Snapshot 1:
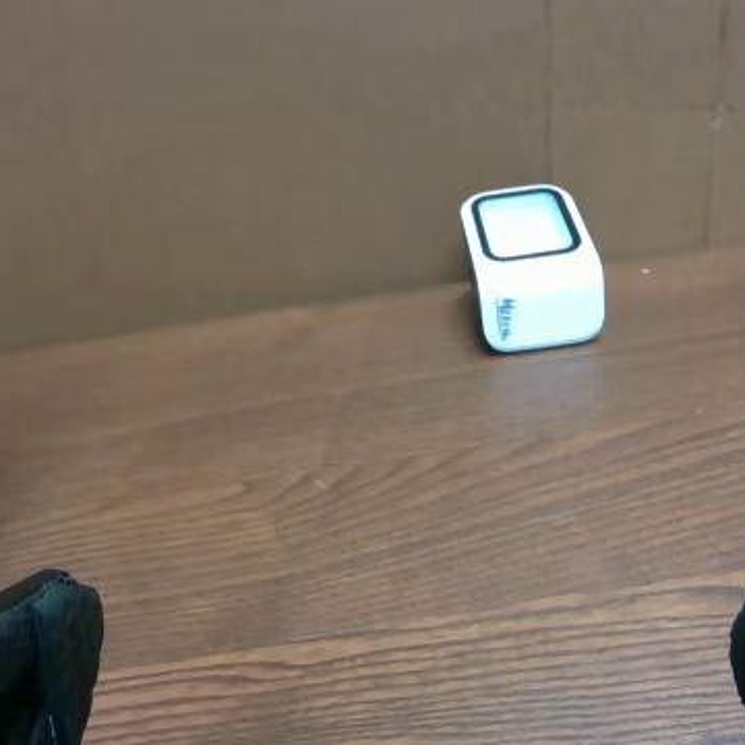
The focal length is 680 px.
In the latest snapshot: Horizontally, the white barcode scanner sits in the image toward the right.
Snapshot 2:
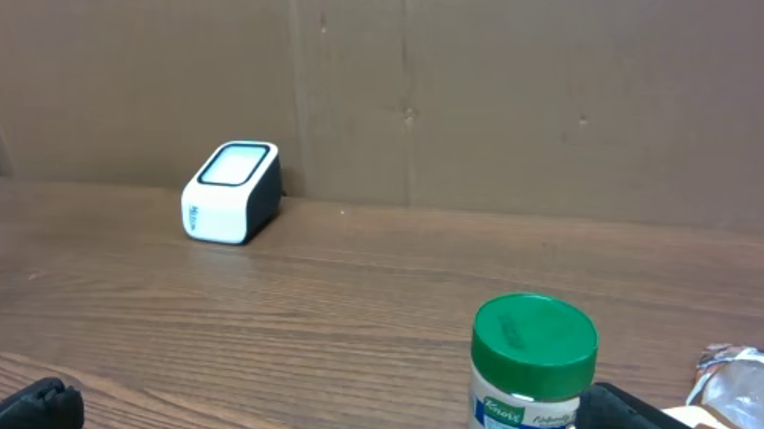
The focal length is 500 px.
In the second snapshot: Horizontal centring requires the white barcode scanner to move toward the right.
